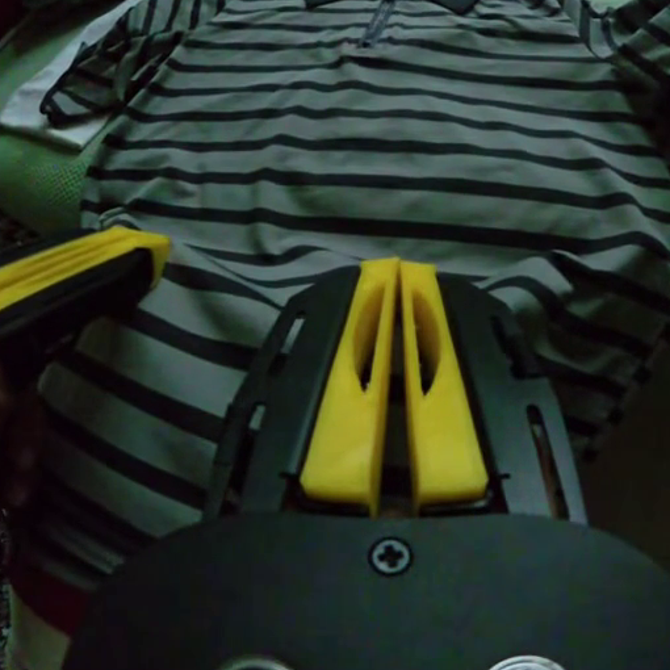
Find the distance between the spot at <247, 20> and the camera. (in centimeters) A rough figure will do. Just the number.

29

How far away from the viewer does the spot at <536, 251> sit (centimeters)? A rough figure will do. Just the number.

19

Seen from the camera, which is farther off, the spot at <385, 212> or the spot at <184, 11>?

spot at <184, 11>

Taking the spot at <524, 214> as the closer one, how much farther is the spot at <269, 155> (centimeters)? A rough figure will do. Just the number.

6

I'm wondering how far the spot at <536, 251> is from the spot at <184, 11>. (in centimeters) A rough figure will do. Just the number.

47

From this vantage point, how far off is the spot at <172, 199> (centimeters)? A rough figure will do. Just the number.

26

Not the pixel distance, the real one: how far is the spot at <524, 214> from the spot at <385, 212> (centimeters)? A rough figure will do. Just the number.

9

